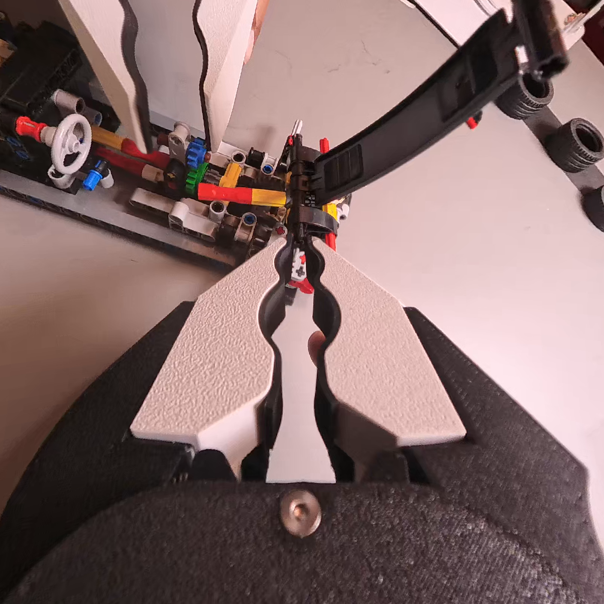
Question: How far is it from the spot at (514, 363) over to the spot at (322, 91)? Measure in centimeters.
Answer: 22.8

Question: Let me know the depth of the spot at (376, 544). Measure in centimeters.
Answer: 5.0

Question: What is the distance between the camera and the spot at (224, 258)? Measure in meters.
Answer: 0.177

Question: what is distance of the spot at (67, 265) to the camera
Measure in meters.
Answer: 0.163

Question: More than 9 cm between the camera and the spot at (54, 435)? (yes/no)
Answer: no

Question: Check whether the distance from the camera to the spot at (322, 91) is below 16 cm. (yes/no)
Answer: no

